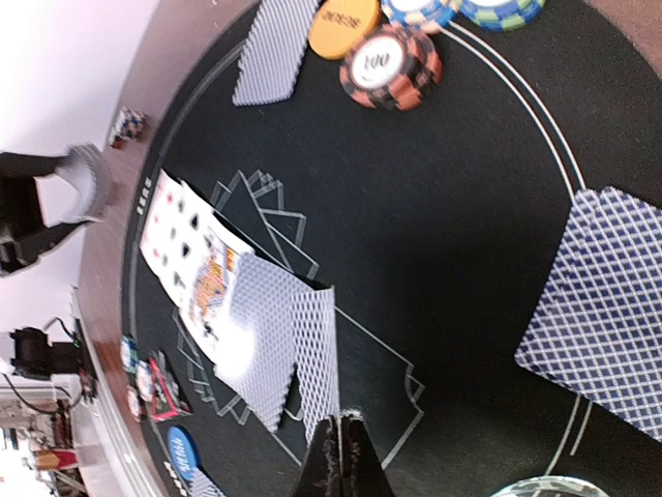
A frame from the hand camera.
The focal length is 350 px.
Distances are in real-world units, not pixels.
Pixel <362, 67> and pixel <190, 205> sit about 7 inches from each other.
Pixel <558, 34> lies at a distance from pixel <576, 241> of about 3 inches.
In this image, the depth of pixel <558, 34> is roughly 4 inches.
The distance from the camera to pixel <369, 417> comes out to 5 inches.
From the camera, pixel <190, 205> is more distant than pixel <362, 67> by 4 inches.
